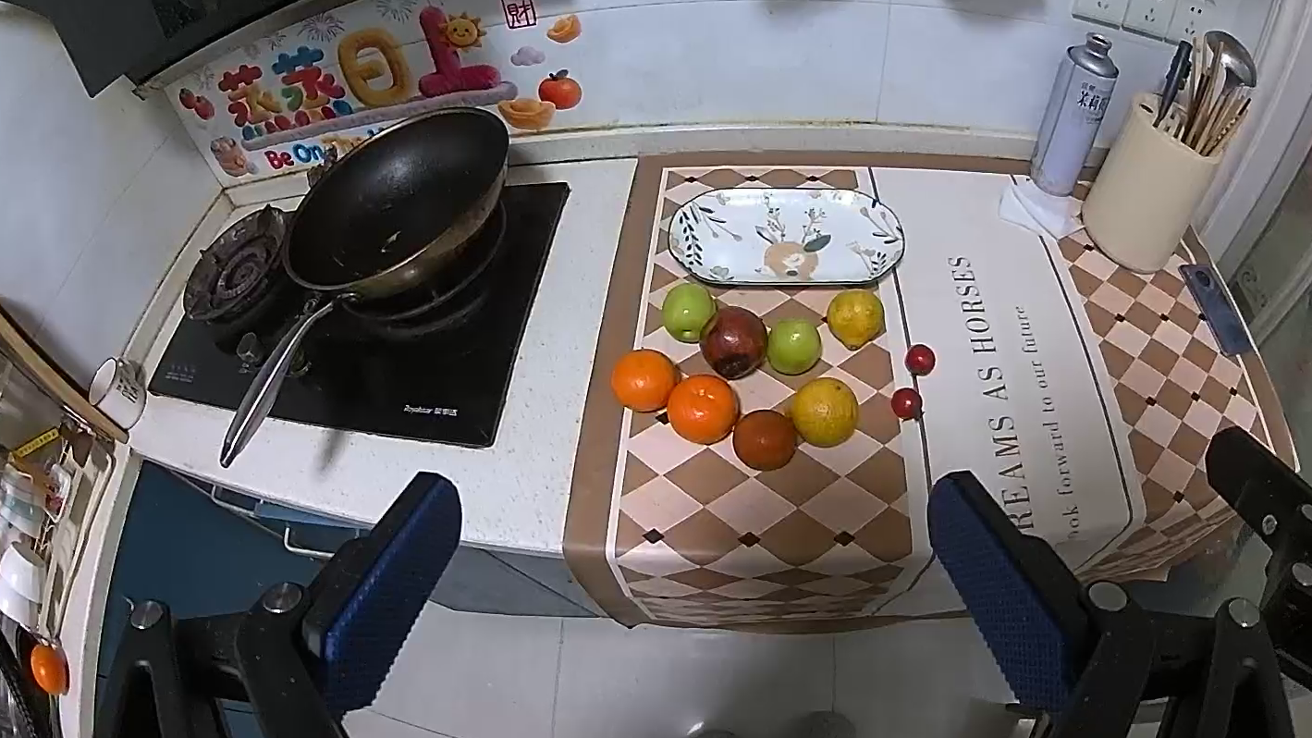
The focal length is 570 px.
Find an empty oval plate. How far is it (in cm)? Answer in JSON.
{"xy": [787, 236], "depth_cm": 68.1}
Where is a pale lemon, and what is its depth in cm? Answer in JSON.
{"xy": [854, 318], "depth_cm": 55.6}
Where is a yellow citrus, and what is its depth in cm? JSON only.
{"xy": [824, 412], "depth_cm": 48.2}
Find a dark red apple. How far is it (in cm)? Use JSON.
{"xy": [732, 340], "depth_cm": 53.2}
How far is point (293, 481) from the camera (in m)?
0.52
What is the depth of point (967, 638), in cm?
100.1
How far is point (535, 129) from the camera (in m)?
0.80
